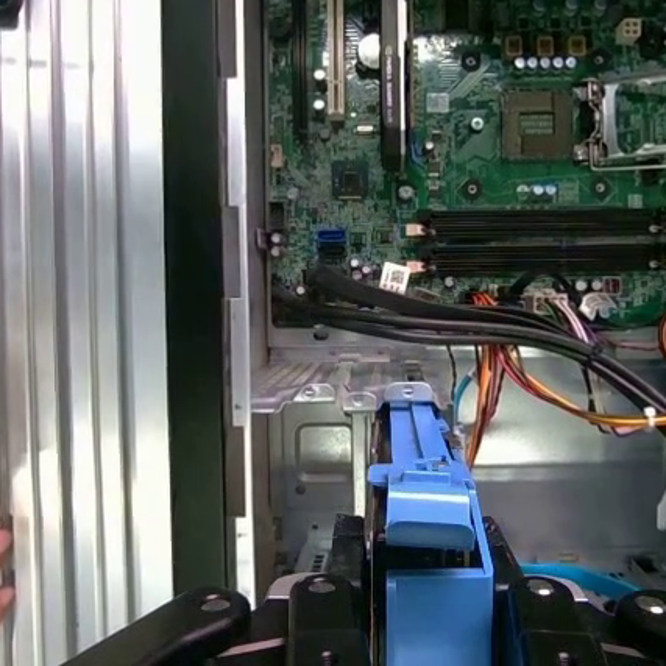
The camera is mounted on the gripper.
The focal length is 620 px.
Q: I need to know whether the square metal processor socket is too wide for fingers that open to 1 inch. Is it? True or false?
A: true
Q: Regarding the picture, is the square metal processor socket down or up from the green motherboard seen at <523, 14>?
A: down
